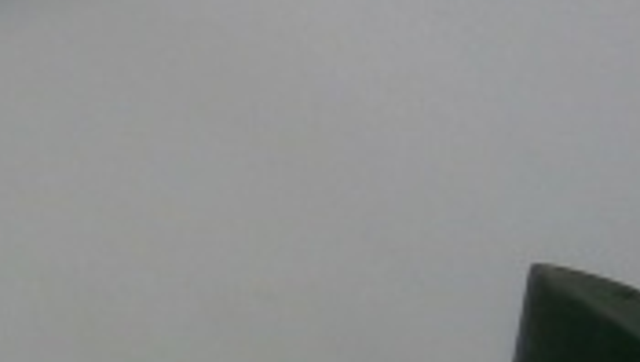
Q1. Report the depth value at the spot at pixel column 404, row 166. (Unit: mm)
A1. Depth: 297 millimeters.

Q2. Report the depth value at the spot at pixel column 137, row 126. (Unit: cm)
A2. 29.1 centimeters, roughly.

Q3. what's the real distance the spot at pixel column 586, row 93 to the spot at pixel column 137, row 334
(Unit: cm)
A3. The distance is about 21.7 centimeters.

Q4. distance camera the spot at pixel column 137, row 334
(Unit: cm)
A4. Around 22.0 centimeters.

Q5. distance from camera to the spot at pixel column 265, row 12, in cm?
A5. Approximately 36.6 centimeters.

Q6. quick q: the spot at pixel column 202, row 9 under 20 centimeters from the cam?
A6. no

